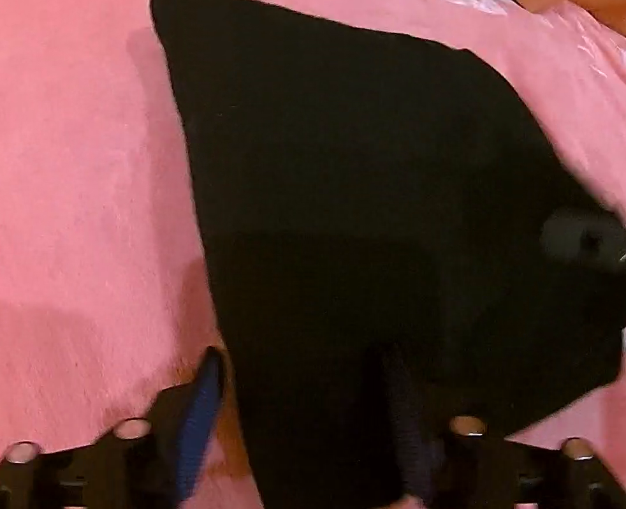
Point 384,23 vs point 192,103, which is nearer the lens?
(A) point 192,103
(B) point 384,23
(A)
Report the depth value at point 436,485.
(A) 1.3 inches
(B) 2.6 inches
(B)
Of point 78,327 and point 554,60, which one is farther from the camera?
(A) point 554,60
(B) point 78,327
(A)
